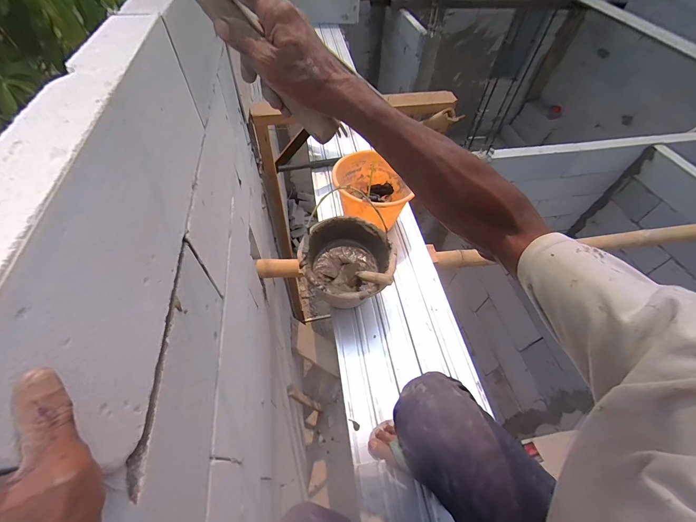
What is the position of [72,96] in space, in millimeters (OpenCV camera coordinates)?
(-287, -171, 310)

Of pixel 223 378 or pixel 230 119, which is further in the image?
pixel 230 119

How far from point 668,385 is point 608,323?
4.9 cm

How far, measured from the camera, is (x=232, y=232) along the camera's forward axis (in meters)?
0.766

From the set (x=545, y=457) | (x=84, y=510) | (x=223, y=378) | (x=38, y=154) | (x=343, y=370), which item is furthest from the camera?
(x=545, y=457)

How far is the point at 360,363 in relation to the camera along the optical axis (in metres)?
0.871

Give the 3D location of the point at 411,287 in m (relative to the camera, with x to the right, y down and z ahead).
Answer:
(0.220, 0.092, 1.035)

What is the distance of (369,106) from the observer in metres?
0.304

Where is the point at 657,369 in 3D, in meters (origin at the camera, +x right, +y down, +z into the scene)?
(0.210, 0.073, 0.202)

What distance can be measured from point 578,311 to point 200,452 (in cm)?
52.1

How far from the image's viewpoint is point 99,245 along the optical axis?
0.282 m

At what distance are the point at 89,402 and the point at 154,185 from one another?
0.886 ft

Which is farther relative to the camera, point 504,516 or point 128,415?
point 504,516

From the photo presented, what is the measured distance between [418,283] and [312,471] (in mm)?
2018

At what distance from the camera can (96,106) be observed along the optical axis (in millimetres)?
300

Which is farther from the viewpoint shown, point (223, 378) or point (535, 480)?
point (223, 378)

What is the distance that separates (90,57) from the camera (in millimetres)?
372

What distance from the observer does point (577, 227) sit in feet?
7.618

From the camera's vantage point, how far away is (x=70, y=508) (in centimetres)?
19.5

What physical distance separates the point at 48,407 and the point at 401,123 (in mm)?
364

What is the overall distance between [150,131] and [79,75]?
0.272 feet

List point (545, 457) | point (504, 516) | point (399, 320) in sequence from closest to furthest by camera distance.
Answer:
point (504, 516) → point (399, 320) → point (545, 457)

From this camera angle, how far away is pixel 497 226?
320 mm
